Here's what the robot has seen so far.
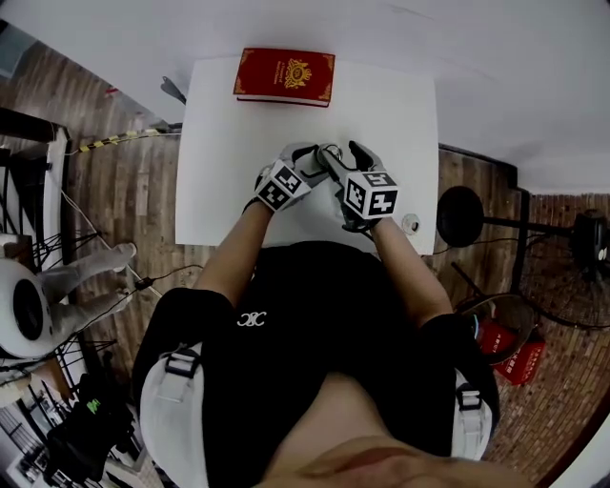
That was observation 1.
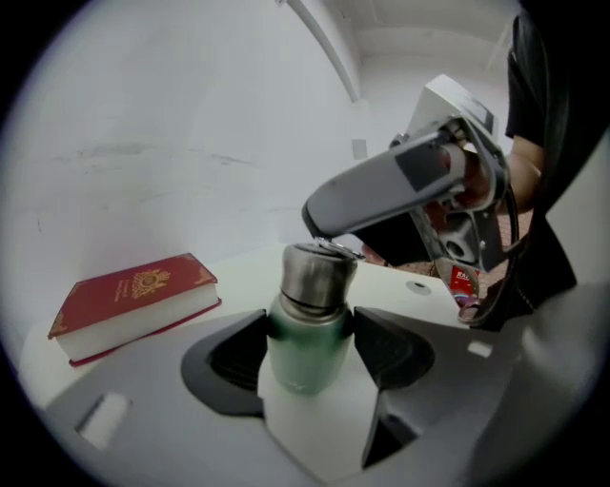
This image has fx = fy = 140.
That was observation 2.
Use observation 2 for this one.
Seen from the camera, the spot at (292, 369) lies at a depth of 9.9 centimeters.
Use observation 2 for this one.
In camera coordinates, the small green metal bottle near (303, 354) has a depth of 9.5 centimeters.
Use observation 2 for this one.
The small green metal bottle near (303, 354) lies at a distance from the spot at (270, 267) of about 29.6 centimeters.
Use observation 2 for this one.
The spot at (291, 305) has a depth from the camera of 9.9 centimeters.
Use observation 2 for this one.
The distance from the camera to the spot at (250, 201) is 44.1 centimeters.
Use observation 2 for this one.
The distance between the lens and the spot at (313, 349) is 9.4 centimeters.
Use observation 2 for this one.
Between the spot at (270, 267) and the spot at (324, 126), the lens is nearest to the spot at (270, 267).
